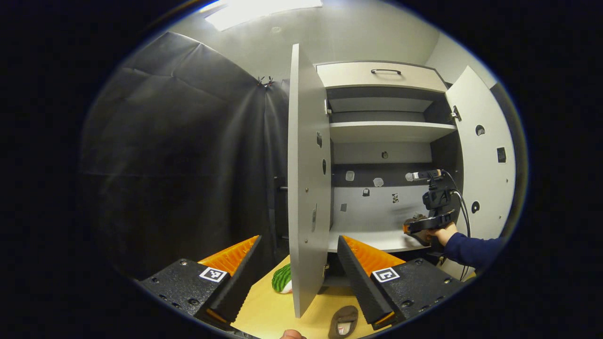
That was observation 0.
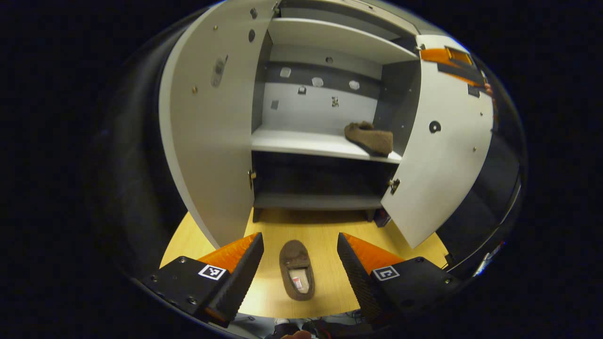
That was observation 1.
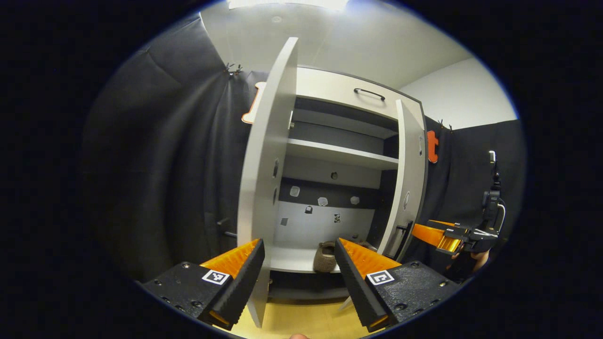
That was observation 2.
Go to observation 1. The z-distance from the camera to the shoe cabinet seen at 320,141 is 42.5 cm.
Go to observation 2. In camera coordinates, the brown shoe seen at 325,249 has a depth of 46.5 cm.
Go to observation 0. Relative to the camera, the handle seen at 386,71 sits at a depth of 34.2 cm.
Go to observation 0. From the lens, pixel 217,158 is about 67.0 cm away.
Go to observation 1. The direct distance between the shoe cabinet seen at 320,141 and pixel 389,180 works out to 28.4 cm.
